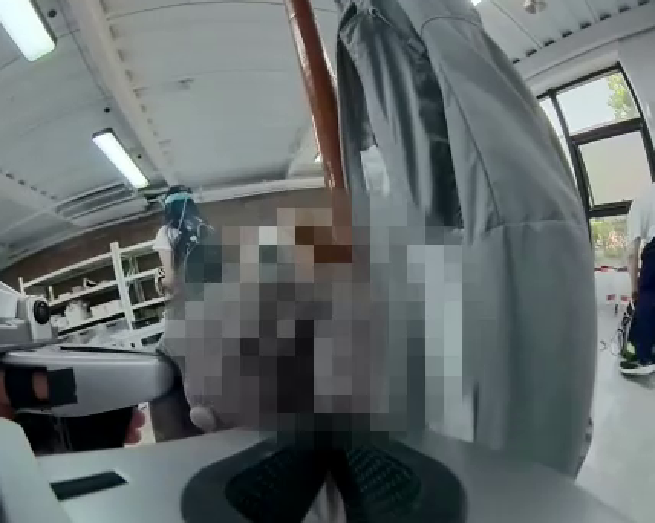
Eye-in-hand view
In this picture, how far from the camera is the point at (x=172, y=161)? Give it in centimeters. Reply in plain English.
About 291 centimetres from the camera.
the depth at the point at (x=302, y=141)? Give it in centimeters. Reply in plain English.
About 327 centimetres from the camera.
does the camera sit more than 200 centimetres from the point at (x=204, y=185)
Yes.
